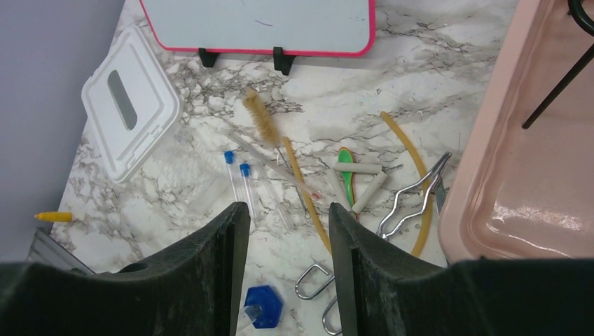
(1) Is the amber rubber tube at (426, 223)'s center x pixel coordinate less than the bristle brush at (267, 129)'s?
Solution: No.
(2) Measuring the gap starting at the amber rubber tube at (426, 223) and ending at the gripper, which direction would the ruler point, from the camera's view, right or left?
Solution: Left.
